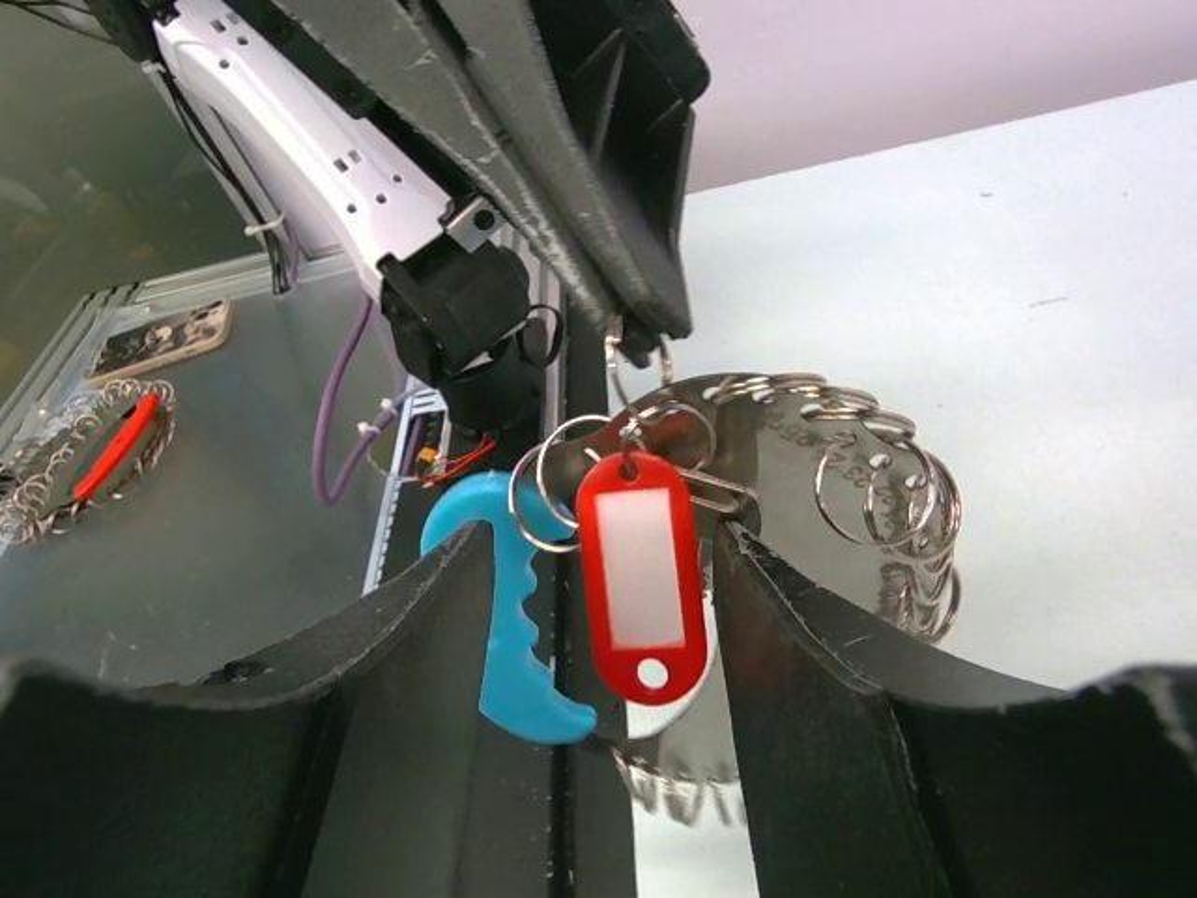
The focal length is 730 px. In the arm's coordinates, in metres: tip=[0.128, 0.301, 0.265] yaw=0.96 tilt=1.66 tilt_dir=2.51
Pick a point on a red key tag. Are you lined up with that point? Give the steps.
Red key tag: at (642, 571)
Where the gripper would land if lowered vertically: (600, 536)
Offset right in the image ≈ 0.009 m
Offset up in the image ≈ -0.012 m
Image right, in the arm's axes = (cos(yaw), sin(yaw)) = (cos(0.96), sin(0.96)) = (0.574, 0.819)
Image up, in the arm's axes = (-sin(yaw), cos(yaw)) = (-0.819, 0.574)
Move = offset right * image right + offset up * image up = 0.009 * (0.574, 0.819) + (-0.012) * (-0.819, 0.574) = (0.015, 0.000) m
New position = tip + move = (0.128, 0.301) + (0.015, 0.000) = (0.143, 0.301) m
Distance to move = sqrt(0.015^2 + 0.000^2) = 0.015 m
Lined up (within 0.02 m)? 0.015 < 0.02, so yes
